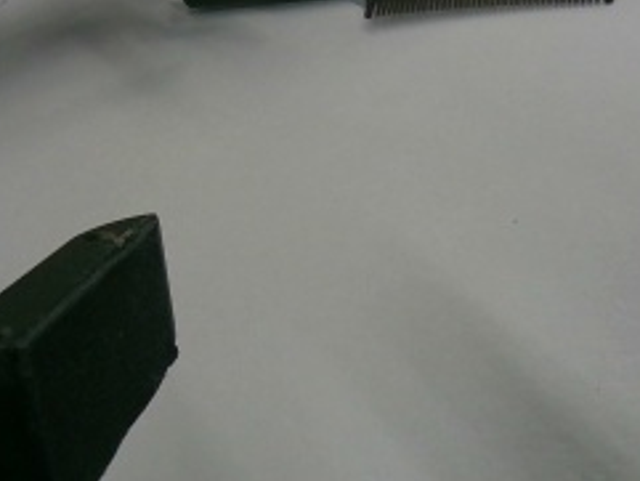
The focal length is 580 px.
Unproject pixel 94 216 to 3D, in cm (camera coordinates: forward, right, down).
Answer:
(24.6, -9.1, -1.0)

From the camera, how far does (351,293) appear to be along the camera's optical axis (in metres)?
0.182

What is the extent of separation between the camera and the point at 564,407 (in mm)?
140

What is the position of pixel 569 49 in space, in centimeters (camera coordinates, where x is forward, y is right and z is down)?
(21.6, 9.7, -7.4)

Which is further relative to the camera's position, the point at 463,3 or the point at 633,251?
the point at 463,3

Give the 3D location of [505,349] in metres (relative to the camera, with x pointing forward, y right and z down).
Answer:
(0.154, 0.051, 0.030)

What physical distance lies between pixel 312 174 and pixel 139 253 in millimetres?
135

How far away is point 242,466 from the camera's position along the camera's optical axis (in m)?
0.161

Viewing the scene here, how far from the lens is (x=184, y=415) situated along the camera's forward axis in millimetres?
177

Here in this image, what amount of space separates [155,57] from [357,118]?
13.2cm

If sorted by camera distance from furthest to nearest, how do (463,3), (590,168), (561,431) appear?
1. (463,3)
2. (590,168)
3. (561,431)

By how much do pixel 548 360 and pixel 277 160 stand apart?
0.129 m

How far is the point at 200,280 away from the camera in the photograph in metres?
0.206

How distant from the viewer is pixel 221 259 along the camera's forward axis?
20.9cm

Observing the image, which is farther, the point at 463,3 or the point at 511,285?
the point at 463,3

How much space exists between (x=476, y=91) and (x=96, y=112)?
0.183 m

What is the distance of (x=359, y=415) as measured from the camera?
0.157 m

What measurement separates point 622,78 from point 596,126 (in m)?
0.026

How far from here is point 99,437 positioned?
0.256 feet

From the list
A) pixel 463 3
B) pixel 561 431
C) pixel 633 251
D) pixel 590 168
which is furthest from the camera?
pixel 463 3

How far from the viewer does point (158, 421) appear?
0.178 m

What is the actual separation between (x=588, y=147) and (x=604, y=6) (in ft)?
0.258

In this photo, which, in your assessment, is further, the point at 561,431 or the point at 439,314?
the point at 439,314
